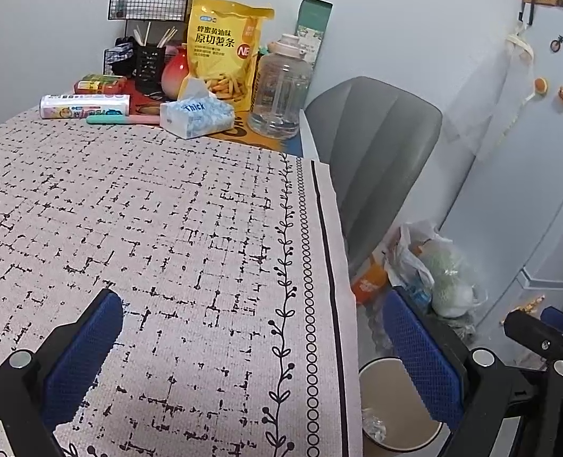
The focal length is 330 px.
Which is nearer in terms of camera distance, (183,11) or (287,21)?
(183,11)

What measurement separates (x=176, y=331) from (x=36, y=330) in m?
0.13

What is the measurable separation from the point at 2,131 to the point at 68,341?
0.65 metres

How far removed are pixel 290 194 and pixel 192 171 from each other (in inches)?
6.31

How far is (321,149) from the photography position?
3.400 feet

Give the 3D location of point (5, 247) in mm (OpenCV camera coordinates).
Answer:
(-306, 30, 269)

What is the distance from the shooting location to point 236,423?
0.726 feet

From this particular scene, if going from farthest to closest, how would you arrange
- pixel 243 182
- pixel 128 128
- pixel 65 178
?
pixel 128 128 → pixel 243 182 → pixel 65 178

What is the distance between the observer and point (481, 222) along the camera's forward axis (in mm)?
1057

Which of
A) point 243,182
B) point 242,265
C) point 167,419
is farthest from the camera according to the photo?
point 243,182

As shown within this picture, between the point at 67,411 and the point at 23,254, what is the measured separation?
30.5cm

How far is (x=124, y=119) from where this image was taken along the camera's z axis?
58.0cm

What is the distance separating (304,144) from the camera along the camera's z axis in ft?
2.38

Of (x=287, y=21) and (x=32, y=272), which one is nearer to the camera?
(x=32, y=272)

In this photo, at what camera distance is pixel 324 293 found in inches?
14.32

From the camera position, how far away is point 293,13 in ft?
2.86

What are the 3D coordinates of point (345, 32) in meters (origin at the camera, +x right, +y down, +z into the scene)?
(0.222, -0.622, 0.905)

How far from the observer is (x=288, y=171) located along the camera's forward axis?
586mm

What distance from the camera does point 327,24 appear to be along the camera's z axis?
0.83 m

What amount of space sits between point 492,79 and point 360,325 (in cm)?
109.9

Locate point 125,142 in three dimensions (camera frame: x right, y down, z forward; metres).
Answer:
(-0.281, -0.153, 0.527)

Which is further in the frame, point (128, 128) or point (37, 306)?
point (128, 128)

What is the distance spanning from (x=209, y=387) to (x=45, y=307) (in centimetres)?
16.8
